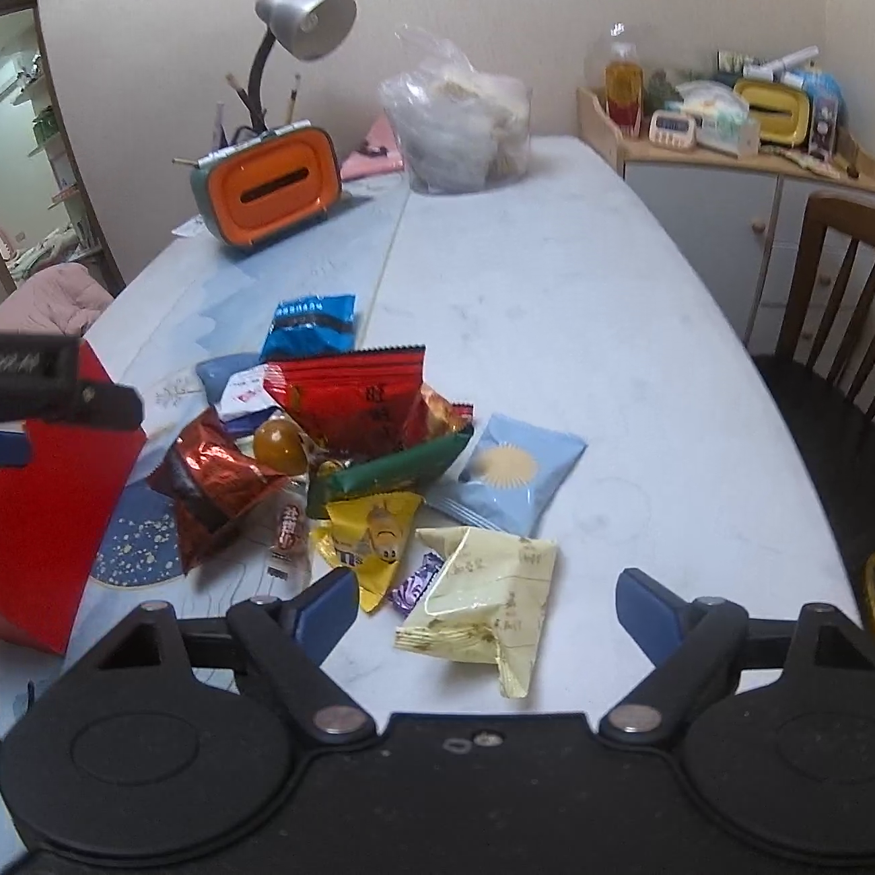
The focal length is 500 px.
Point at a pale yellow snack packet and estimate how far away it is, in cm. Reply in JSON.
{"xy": [483, 609], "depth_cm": 19.8}
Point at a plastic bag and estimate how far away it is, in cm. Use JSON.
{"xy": [460, 122], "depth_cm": 56.3}
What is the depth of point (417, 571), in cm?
24.7
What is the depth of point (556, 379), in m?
0.35
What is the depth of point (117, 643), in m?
0.07
